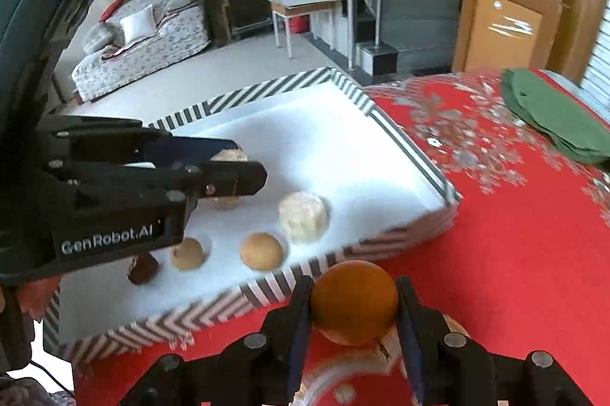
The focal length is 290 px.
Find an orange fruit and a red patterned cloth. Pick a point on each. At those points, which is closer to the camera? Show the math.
Orange fruit: at (355, 299), depth ≈ 10.0 cm
Red patterned cloth: at (553, 258), depth ≈ 19.4 cm
Depths: 10.0 < 19.4
Closer: orange fruit
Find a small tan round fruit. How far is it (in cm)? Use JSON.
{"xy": [262, 254], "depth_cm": 17.5}
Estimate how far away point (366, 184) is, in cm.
23.9
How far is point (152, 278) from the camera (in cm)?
18.4
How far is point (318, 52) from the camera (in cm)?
225.2
